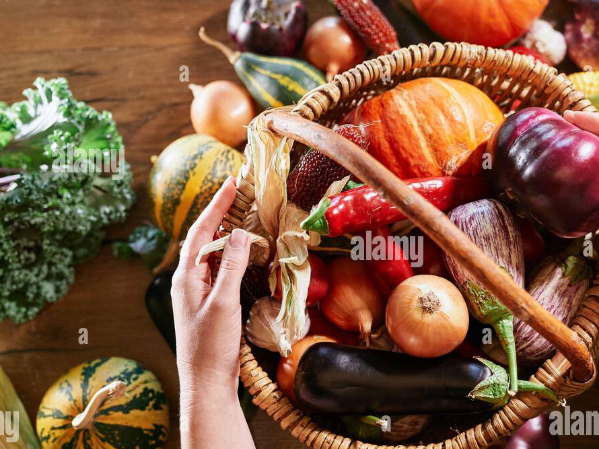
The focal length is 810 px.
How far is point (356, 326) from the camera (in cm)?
74.9
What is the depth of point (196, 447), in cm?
68.3
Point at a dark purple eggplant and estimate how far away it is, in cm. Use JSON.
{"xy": [398, 383], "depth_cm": 69.9}
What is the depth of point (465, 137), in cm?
74.3
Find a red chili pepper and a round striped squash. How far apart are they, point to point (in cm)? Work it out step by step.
Red chili pepper: pixel (381, 211), depth: about 71.3 cm
Round striped squash: pixel (428, 128), depth: about 74.0 cm
Offset in the image plane: about 8.9 cm
Depth offset = 74.0 - 71.3 = 2.7 cm
Total distance = sqrt(offset in the image plane^2 + depth offset^2) = sqrt(8.9^2 + 2.7^2) = 9.3 cm
